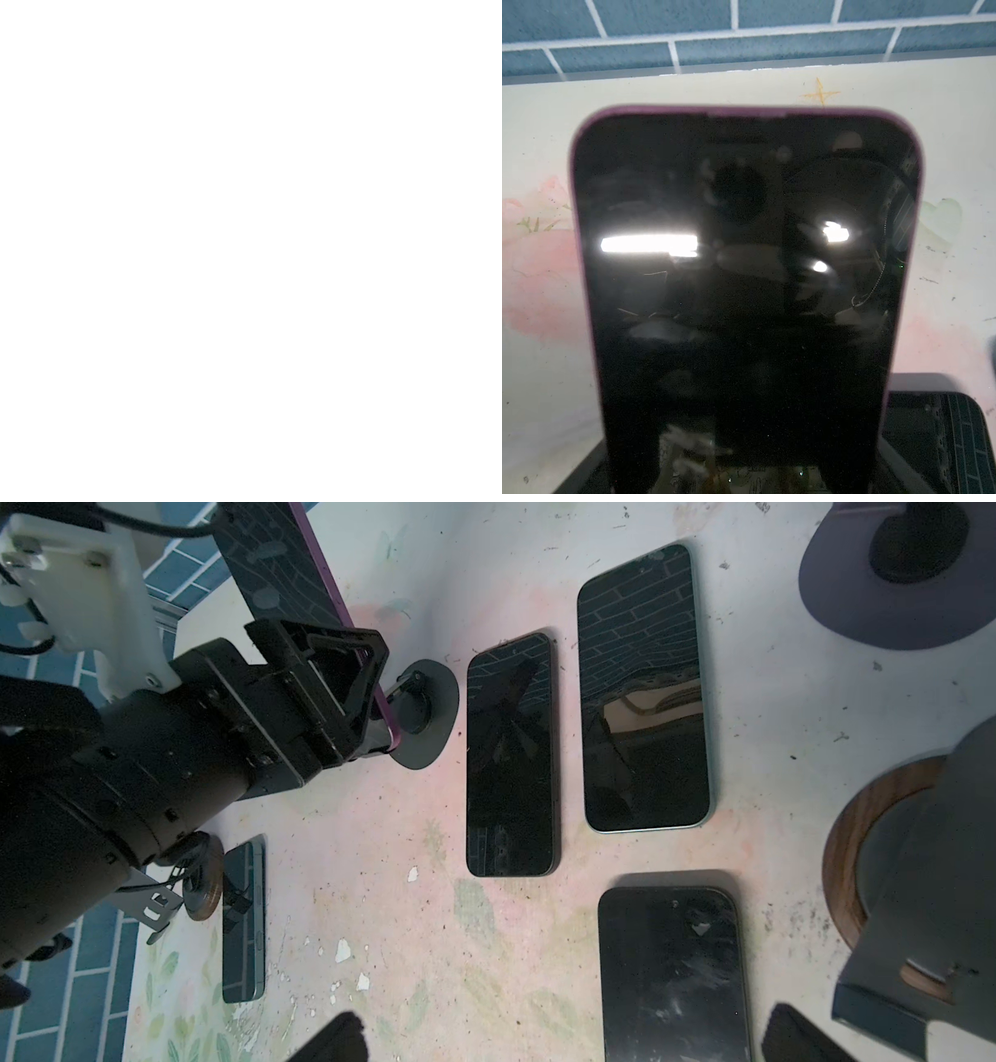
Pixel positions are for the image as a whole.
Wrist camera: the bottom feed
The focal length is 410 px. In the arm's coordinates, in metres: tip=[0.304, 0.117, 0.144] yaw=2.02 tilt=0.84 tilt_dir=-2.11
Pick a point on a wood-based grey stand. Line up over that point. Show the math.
Wood-based grey stand: at (974, 856)
Spot straight below the gripper: (687, 956)
Offset right in the picture ≈ 0.091 m
Offset up in the picture ≈ 0.037 m
Picture right, in the arm's axes = (cos(yaw), sin(yaw)) = (cos(2.02), sin(2.02)) = (-0.434, 0.901)
Picture up, in the arm's axes = (-sin(yaw), cos(yaw)) = (-0.901, -0.434)
Move = offset right · picture right + offset up · picture up = 0.091 · (-0.434, 0.901) + 0.037 · (-0.901, -0.434) = (-0.073, 0.066) m
Goal = tip + move = (0.304, 0.117) + (-0.073, 0.066) = (0.231, 0.183) m
Distance to move = √((-0.073)² + 0.066²) = 0.098 m
Lined up before the move (within 0.02 m)? 0.098 ≥ 0.02, so no
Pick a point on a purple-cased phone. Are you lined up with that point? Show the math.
Purple-cased phone: at (282, 553)
Spot straight below the gripper: (687, 956)
Offset right in the picture ≈ -0.180 m
Offset up in the picture ≈ 0.202 m
Picture right, in the arm's axes = (cos(yaw), sin(yaw)) = (cos(2.02), sin(2.02)) = (-0.434, 0.901)
Picture up, in the arm's axes = (-sin(yaw), cos(yaw)) = (-0.901, -0.434)
Move = offset right · picture right + offset up · picture up = -0.180 · (-0.434, 0.901) + 0.202 · (-0.901, -0.434) = (-0.104, -0.250) m
Goal = tip + move = (0.304, 0.117) + (-0.104, -0.250) = (0.200, -0.133) m
Distance to move = √((-0.104)² + (-0.250)²) = 0.271 m
Lined up (within 0.02 m)? 0.271 ≥ 0.02, so no
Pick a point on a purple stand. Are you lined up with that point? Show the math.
Purple stand: at (930, 573)
Spot straight below the gripper: (687, 956)
Offset right in the picture ≈ 0.111 m
Offset up in the picture ≈ 0.153 m
Picture right, in the arm's axes = (cos(yaw), sin(yaw)) = (cos(2.02), sin(2.02)) = (-0.434, 0.901)
Picture up, in the arm's axes = (-sin(yaw), cos(yaw)) = (-0.901, -0.434)
Move = offset right · picture right + offset up · picture up = 0.111 · (-0.434, 0.901) + 0.153 · (-0.901, -0.434) = (-0.186, 0.034) m
Goal = tip + move = (0.304, 0.117) + (-0.186, 0.034) = (0.118, 0.151) m
Distance to move = √((-0.186)² + 0.034²) = 0.189 m
Lined up (within 0.02 m)? 0.189 ≥ 0.02, so no
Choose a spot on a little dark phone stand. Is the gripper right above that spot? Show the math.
Little dark phone stand: at (428, 717)
Spot straight below the gripper: (687, 956)
Offset right in the picture ≈ -0.191 m
Offset up in the picture ≈ 0.153 m
Picture right, in the arm's axes = (cos(yaw), sin(yaw)) = (cos(2.02), sin(2.02)) = (-0.434, 0.901)
Picture up, in the arm's axes = (-sin(yaw), cos(yaw)) = (-0.901, -0.434)
Move = offset right · picture right + offset up · picture up = -0.191 · (-0.434, 0.901) + 0.153 · (-0.901, -0.434) = (-0.055, -0.238) m
Goal = tip + move = (0.304, 0.117) + (-0.055, -0.238) = (0.249, -0.121) m
Distance to move = √((-0.055)² + (-0.238)²) = 0.244 m
Lined up (within 0.02 m)? 0.244 ≥ 0.02, so no
